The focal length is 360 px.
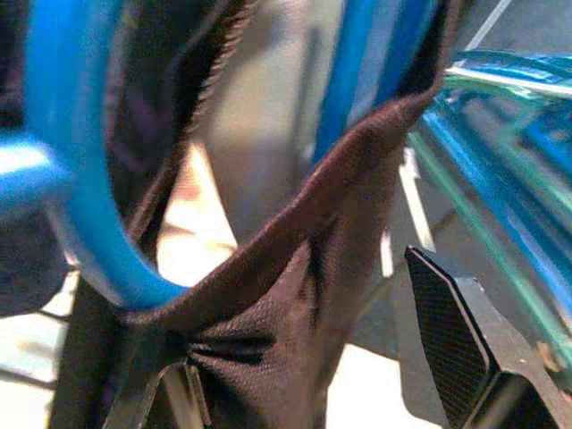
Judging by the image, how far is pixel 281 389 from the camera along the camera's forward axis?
96 millimetres

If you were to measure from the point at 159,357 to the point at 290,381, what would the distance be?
38 mm

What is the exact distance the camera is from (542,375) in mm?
66

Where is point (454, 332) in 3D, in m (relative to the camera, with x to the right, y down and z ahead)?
(0.037, 0.027, 0.079)

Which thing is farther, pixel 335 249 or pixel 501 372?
pixel 335 249

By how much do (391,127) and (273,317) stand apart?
0.054 metres

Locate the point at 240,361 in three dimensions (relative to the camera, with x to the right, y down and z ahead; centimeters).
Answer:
(-1.1, 3.7, 8.8)

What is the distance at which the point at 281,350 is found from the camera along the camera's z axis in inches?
3.71

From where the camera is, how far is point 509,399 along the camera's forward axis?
6.7 centimetres

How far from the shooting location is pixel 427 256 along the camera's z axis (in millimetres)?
93

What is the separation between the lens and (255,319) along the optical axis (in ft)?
0.290

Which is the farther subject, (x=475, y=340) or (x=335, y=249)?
(x=335, y=249)

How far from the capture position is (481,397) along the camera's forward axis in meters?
0.069

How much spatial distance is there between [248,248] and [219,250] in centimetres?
2.1

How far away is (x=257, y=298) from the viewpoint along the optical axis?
0.092 metres

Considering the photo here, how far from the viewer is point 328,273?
0.374 ft

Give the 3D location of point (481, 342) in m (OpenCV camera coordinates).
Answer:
(0.038, 0.026, 0.070)

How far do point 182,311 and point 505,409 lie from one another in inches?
2.59

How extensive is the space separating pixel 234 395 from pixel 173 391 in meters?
0.016

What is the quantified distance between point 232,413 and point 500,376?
0.201 feet
